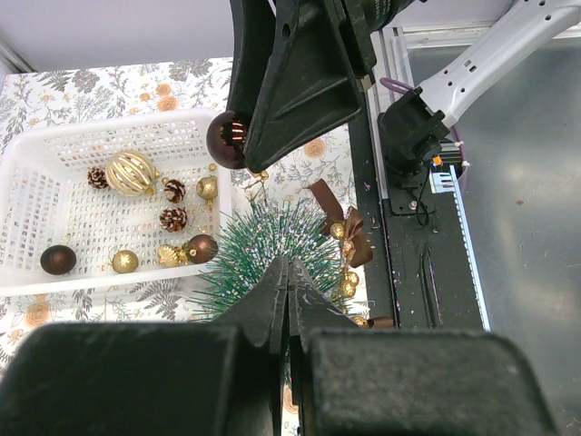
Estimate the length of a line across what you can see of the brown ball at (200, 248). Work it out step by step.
True size ≈ 4.7 cm
Endpoints: (187, 255), (216, 241)
Size in the image = √((216 - 187)² + (255 - 241)²) = 32 px
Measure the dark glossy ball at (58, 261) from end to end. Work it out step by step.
True size ≈ 4.5 cm
Endpoints: (58, 245), (58, 274)
Size in the image = 274 - 245 = 29 px
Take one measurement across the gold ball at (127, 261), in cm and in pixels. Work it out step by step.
True size ≈ 3.8 cm
Endpoints: (112, 261), (138, 261)
Size in the image = 138 - 112 = 26 px
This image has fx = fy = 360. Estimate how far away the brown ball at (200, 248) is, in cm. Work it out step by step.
Distance from the camera = focal length · true size / size in the image = 360 · 4.7 / 32 = 52.9 cm
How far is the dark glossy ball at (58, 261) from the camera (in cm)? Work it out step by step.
Distance from the camera = focal length · true size / size in the image = 360 · 4.5 / 29 = 55.9 cm
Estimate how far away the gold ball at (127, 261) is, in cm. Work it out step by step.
Distance from the camera = focal length · true size / size in the image = 360 · 3.8 / 26 = 52.6 cm
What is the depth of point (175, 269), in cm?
46.5
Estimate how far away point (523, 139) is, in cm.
61.8
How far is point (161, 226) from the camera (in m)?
0.598
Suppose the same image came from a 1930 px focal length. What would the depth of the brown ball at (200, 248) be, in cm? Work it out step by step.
Distance from the camera = focal length · true size / size in the image = 1930 · 4.7 / 32 = 283.5 cm
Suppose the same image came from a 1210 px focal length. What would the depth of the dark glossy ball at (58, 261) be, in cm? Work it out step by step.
Distance from the camera = focal length · true size / size in the image = 1210 · 4.5 / 29 = 187.8 cm
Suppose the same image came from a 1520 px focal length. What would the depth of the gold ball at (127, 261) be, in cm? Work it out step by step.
Distance from the camera = focal length · true size / size in the image = 1520 · 3.8 / 26 = 222.2 cm
